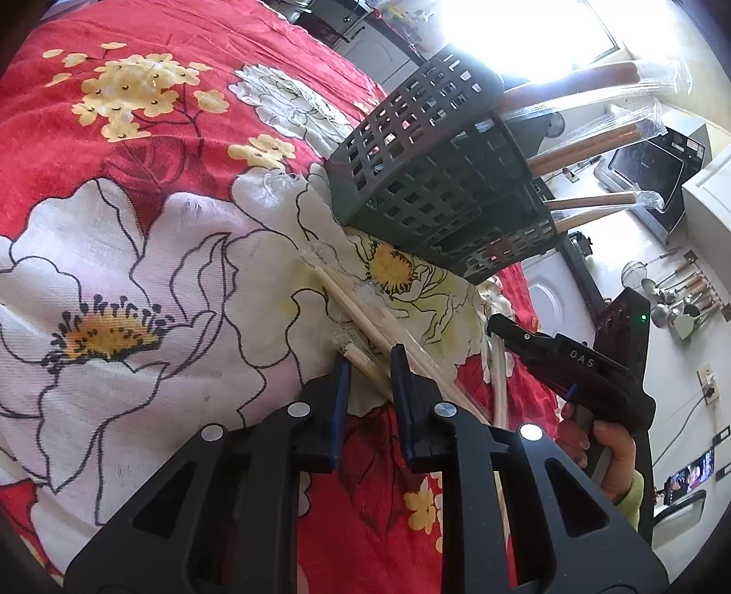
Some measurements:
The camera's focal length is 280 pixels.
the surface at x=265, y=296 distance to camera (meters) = 0.10
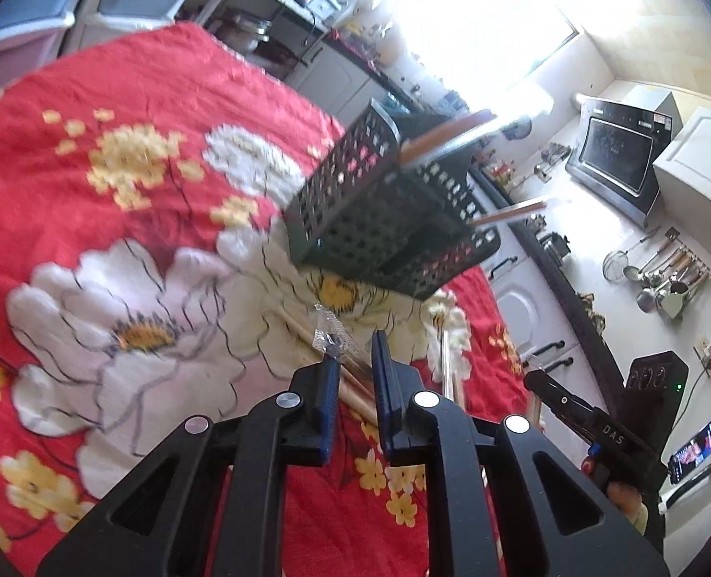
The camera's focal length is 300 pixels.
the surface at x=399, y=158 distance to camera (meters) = 0.16
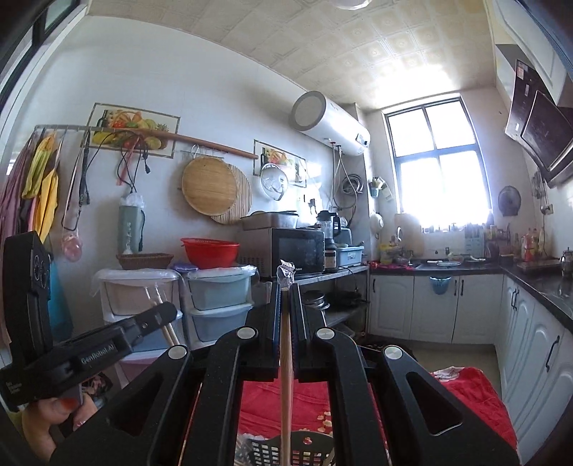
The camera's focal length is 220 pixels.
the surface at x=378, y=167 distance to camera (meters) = 2.42
